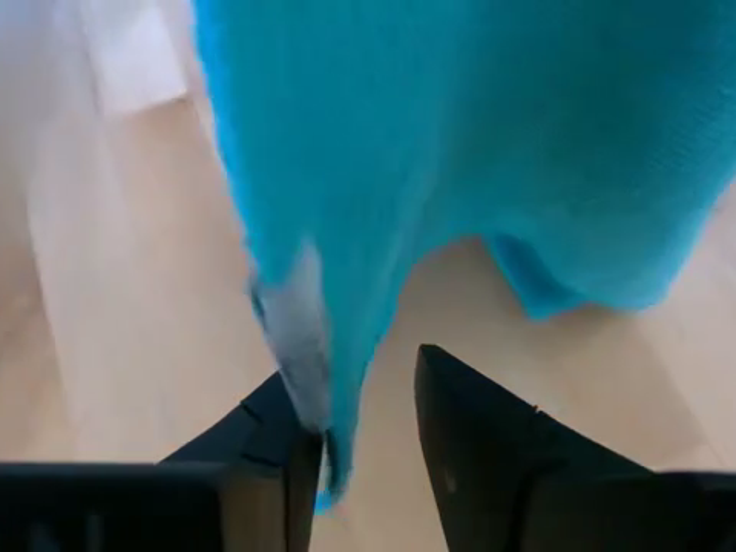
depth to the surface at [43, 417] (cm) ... 19.3
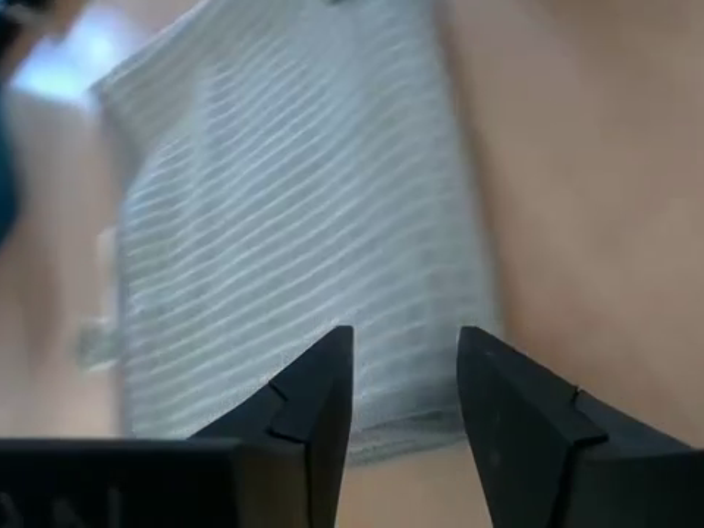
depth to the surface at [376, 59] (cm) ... 16.8
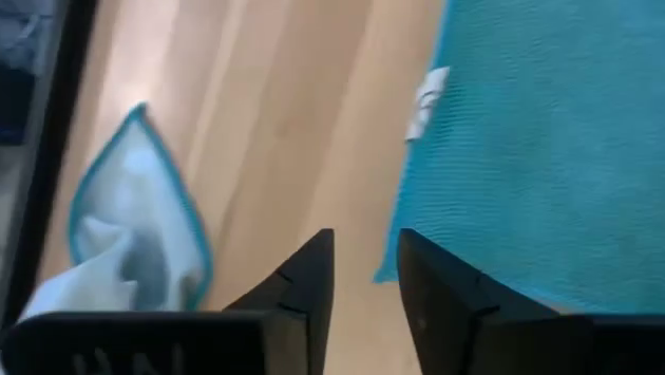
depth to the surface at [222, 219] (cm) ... 19.3
